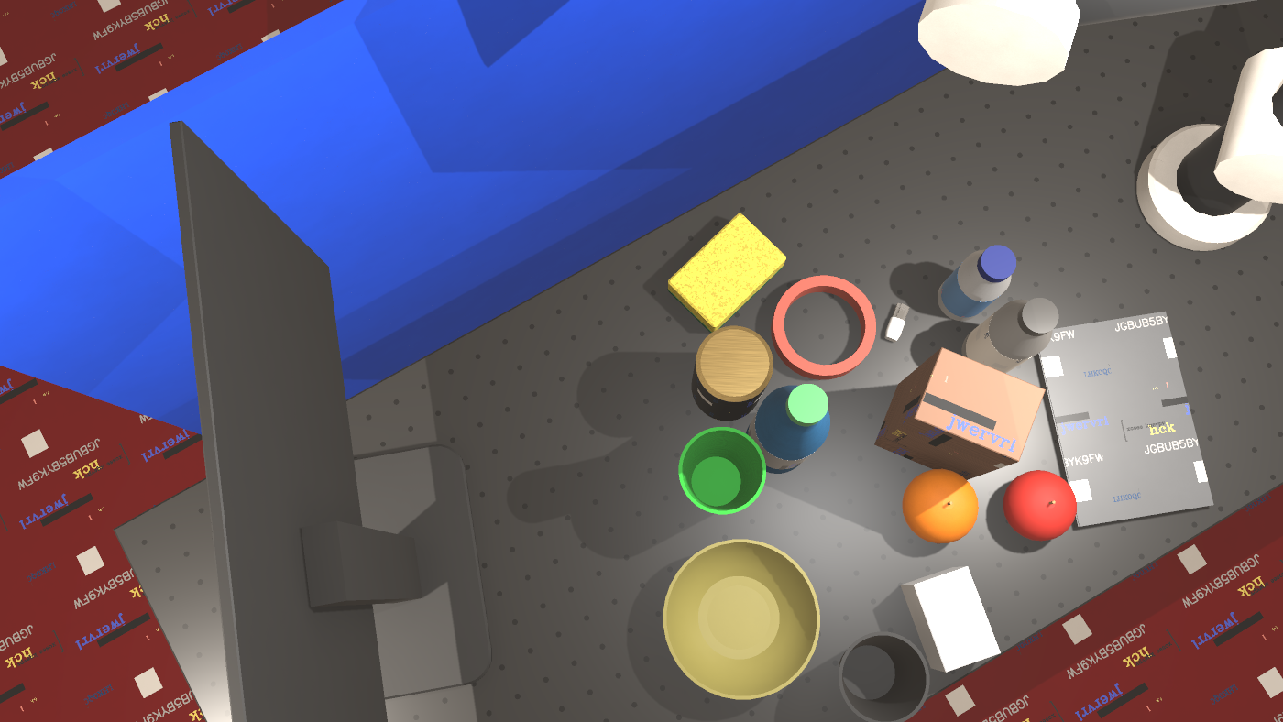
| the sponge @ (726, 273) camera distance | 1108 millimetres |
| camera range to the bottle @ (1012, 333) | 999 millimetres |
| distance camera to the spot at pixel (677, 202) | 1758 millimetres |
